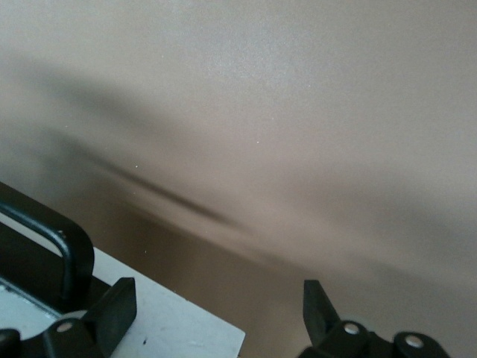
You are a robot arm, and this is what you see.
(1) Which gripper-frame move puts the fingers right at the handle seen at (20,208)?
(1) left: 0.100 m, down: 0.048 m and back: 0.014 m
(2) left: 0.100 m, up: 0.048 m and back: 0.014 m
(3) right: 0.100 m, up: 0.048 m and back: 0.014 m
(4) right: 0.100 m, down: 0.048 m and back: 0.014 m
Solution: 2
